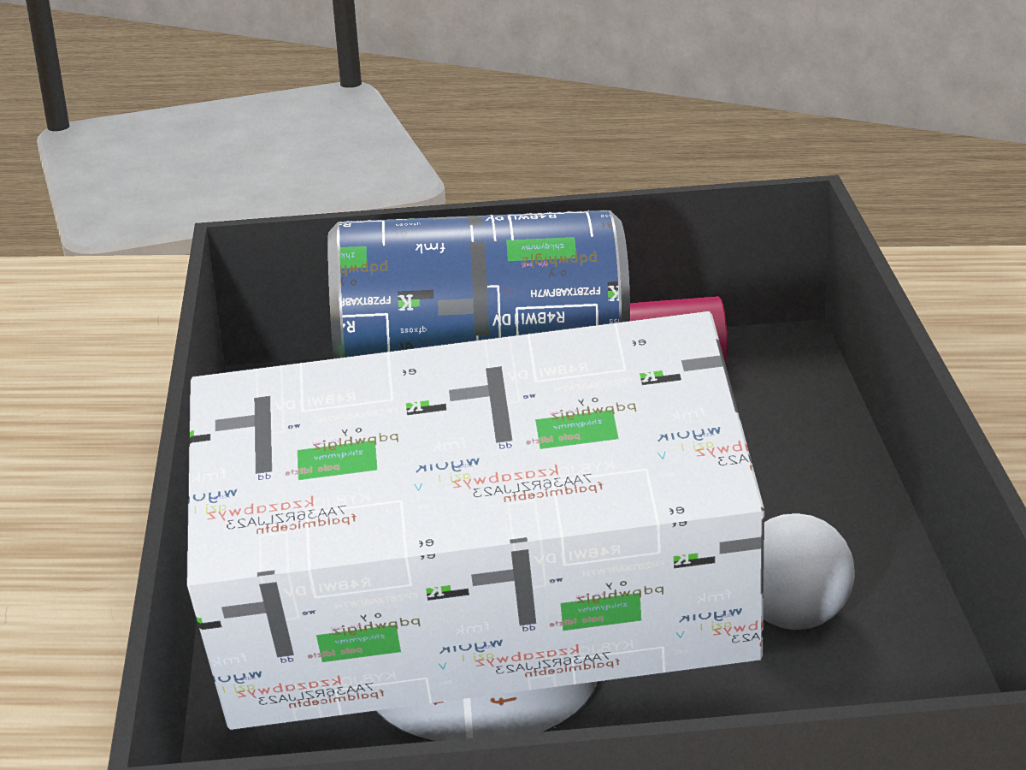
(1) What's the distance from my viewpoint to the ball at (804, 571) in cm? Tell me briefly.
Solution: Depth: 72.9 centimeters.
(2) Which of these is closer to the viewer: the box at (472, 520) or point (625, 44)? Answer in a sentence.
Solution: It looks like the box at (472, 520) is nearer.
(3) Which one is closer to the lens, point (797, 485) or point (248, 182), in this image? Tell me briefly.
Solution: Point (797, 485), it seems.
(4) Between the box at (472, 520) and the ball at (804, 571), how far is it in cm? Answer in a sentence.
Solution: That's roughly 15.3 centimeters.
(5) how far the can at (473, 278) from point (561, 659)
Measure in cm. Tell me briefly.
Solution: Somewhere around 20.5 centimeters.
(6) Depth estimate for point (168, 177), please. Measure in cm. Tell me briefly.
Solution: 240.1 centimeters from the camera.
(7) Based on this photo, what's the distance between point (168, 177) and point (797, 485) in cm? Tell me briefly.
Solution: Estimated: 166.9 centimeters.
(8) Please determine how far apart point (625, 44) and point (311, 84) are. Measure in cm. Tell me briefly.
Solution: roughly 63.4 centimeters
